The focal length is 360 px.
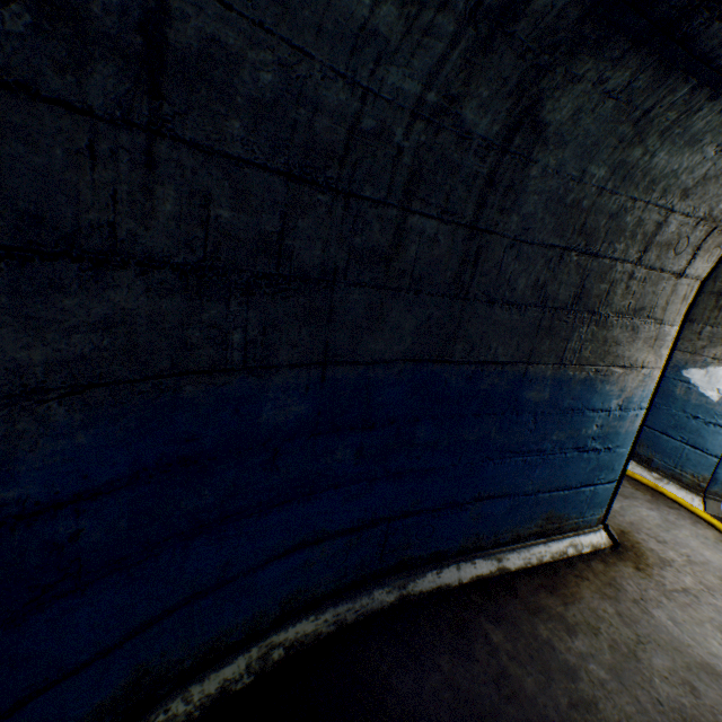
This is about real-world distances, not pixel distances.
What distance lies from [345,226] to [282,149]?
351mm

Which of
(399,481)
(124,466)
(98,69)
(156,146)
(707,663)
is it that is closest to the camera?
(98,69)

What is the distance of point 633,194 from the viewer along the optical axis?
193 cm

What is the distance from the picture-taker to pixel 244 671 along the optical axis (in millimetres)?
1731

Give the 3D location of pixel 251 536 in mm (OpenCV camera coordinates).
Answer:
(-483, 771, 1586)

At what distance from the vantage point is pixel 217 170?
106 cm

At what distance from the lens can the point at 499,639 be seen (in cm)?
217

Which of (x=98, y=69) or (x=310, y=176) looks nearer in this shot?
(x=98, y=69)

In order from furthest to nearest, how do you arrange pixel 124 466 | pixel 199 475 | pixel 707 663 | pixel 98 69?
1. pixel 707 663
2. pixel 199 475
3. pixel 124 466
4. pixel 98 69

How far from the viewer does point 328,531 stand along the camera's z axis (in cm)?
189

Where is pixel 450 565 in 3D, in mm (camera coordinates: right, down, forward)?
(616, 1407, 2480)

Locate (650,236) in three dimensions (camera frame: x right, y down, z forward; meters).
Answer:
(1.73, -0.75, 2.16)

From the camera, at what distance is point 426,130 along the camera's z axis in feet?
4.48

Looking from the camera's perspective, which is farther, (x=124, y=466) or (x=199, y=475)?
(x=199, y=475)

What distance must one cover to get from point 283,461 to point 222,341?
0.63 metres

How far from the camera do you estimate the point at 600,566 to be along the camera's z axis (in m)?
2.88

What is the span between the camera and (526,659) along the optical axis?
2076 mm

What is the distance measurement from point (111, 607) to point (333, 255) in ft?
4.81

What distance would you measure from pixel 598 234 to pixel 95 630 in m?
2.86

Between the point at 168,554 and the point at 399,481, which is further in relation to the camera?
the point at 399,481

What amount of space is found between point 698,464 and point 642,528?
1.23m

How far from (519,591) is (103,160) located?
318 centimetres

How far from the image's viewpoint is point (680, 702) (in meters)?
1.98
